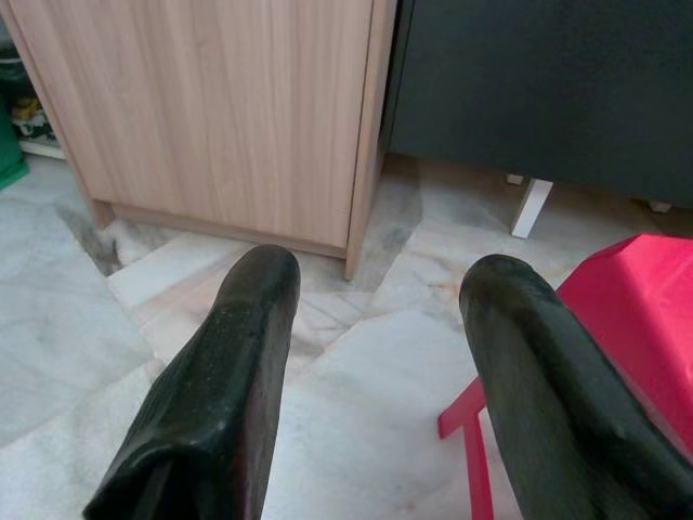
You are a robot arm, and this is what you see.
Please tell me the depth of the point at (416,364) as seen from the camera. In centimeters, please. Round it. Return JSON. Answer: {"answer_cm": 79}
So how far away from us is the point at (286,31) in this picture (centimeters)? Round it. Return JSON. Answer: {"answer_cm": 60}
distance camera the point at (312,398)
In centimeters, please. Round it. Return JSON. Answer: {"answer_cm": 73}
Guess how far the point at (358,112) is from the lens. In centimeters, please. Round it. Return JSON. Answer: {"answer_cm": 66}
how far between the point at (607,291) and the point at (312,398)
In centimeters, please. Round it. Return JSON. Answer: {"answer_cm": 50}
